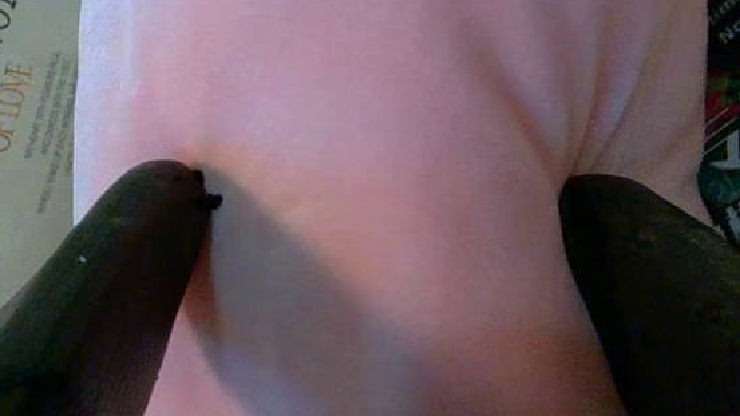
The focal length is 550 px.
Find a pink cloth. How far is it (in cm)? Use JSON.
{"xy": [390, 38], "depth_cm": 8.2}
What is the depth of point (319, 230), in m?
0.08
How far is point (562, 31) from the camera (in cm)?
8.7
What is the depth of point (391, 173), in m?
0.08
